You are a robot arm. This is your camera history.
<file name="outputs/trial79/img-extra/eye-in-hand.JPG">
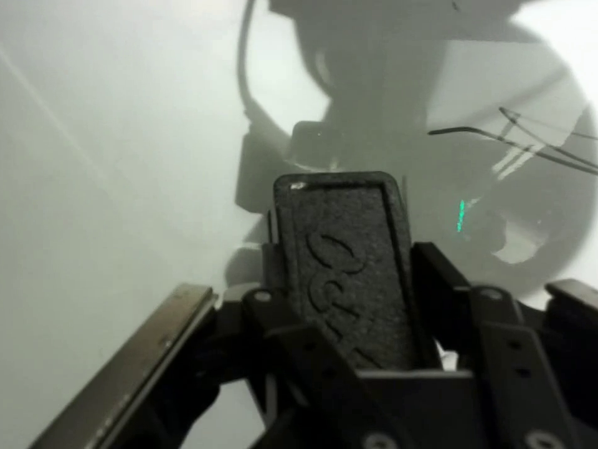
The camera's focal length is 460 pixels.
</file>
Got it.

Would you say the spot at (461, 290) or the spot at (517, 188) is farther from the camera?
the spot at (517, 188)

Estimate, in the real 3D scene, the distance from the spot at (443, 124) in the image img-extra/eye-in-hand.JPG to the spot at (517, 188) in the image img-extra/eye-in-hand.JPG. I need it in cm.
5.6 centimeters

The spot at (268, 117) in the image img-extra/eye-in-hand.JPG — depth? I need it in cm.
27.8 centimeters

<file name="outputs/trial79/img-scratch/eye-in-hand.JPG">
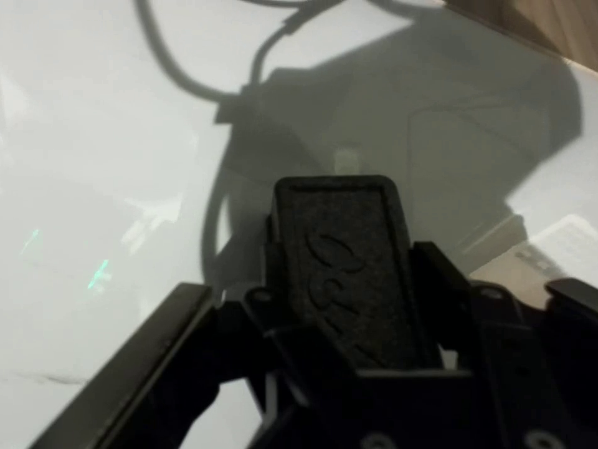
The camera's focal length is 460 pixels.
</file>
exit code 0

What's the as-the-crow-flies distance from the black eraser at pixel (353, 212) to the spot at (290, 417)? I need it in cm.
9.5 centimeters

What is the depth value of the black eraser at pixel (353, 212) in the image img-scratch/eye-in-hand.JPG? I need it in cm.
16.8 centimeters

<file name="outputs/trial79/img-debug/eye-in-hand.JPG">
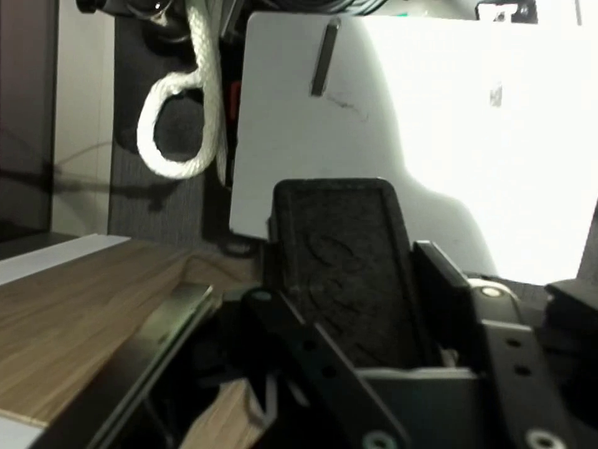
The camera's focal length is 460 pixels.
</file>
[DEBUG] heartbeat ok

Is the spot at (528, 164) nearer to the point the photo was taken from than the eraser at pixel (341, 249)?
no

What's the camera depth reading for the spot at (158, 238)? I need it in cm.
152.6 centimeters

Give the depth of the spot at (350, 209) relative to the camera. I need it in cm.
17.3 centimeters

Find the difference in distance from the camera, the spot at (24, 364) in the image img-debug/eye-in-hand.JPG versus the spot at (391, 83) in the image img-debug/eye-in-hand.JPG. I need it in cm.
26.9 centimeters

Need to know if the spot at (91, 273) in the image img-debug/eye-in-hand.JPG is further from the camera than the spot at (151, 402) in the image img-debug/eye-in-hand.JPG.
yes

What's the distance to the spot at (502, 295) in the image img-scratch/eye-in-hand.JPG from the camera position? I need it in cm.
12.8 centimeters

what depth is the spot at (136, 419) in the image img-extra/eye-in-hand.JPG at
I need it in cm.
8.0 centimeters

